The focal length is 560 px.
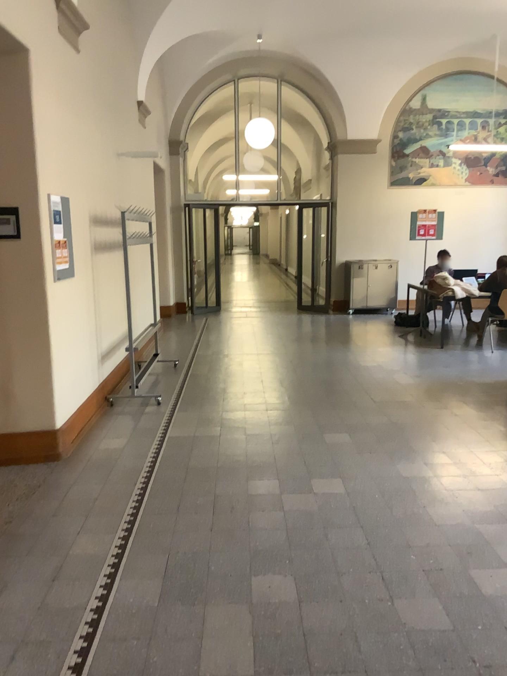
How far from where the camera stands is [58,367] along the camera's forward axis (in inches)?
155

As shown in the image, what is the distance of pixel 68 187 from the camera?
4.15 meters

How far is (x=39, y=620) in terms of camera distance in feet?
7.46

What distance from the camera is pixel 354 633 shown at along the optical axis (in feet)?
7.20

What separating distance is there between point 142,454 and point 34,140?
2203 millimetres

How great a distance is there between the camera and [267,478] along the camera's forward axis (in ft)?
11.7

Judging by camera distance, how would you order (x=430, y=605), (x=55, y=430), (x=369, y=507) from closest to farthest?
(x=430, y=605) → (x=369, y=507) → (x=55, y=430)

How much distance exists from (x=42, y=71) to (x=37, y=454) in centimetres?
255

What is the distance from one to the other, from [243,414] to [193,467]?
42.4 inches

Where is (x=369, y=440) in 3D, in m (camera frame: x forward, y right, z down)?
(4.14, 0.86, 0.81)

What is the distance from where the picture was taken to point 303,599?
2.39m

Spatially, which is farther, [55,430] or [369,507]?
[55,430]

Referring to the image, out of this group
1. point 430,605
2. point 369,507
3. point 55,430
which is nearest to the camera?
point 430,605

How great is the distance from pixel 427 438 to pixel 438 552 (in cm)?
152

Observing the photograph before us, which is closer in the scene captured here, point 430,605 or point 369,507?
point 430,605

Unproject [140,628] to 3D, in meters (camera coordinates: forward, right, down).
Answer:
(2.23, -0.45, 1.18)

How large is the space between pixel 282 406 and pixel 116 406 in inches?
57.7

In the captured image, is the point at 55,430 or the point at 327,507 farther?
the point at 55,430

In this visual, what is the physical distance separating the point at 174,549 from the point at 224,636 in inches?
26.0

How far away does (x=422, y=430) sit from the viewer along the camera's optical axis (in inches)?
171

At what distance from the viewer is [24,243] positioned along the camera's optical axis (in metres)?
3.69

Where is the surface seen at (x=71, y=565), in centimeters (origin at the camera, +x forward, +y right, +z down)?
(265, -85, 110)

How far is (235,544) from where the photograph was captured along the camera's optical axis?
9.23ft
